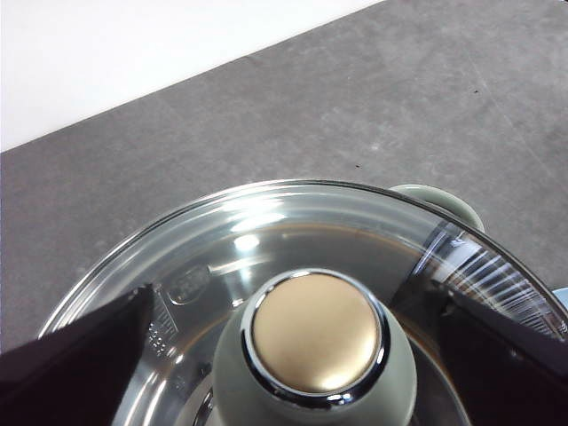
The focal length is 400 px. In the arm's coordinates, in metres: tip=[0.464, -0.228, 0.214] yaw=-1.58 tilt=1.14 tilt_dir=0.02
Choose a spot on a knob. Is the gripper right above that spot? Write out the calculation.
Knob: pixel (315, 341)
Spot straight below the gripper: (290, 296)
Error right in the picture ≈ 0.007 m
Error up in the picture ≈ -0.015 m
Picture right, in the arm's axes = (cos(yaw), sin(yaw)) = (cos(-1.58), sin(-1.58)) = (-0.009, -1.000)
Picture up, in the arm's axes = (-sin(yaw), cos(yaw)) = (1.000, -0.009)
Move = error right × picture right + error up × picture up = 0.007 × (-0.009, -1.000) + (-0.015) × (1.000, -0.009) = (-0.015, -0.007) m
New position = tip + move = (0.464, -0.228) + (-0.015, -0.007) = (0.449, -0.235) m
Length of the move = √((-0.015)² + (-0.007)²) = 0.017 m
Lined up (within 0.02 m)? 0.017 < 0.02, so yes
